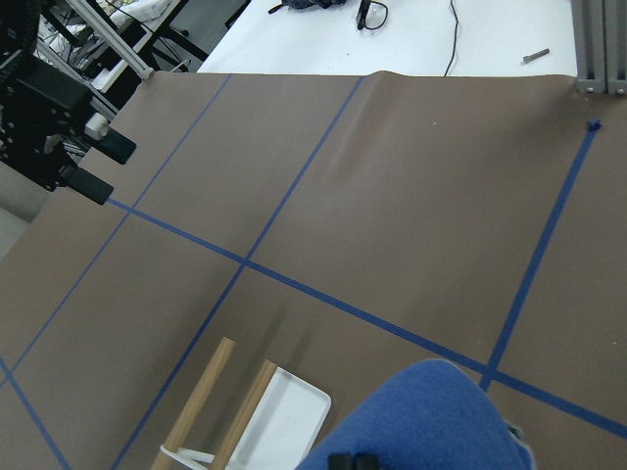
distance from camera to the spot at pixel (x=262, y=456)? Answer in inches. That's 21.2 inches.
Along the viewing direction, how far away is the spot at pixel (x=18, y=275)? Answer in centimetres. The camera is 111.6 centimetres from the spot at pixel (x=18, y=275).
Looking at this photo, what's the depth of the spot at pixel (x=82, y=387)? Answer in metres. 0.773 metres from the camera.
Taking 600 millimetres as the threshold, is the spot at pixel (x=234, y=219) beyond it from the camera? Yes
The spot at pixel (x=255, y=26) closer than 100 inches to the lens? Yes
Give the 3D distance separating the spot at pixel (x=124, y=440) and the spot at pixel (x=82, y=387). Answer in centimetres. ~16.7 centimetres
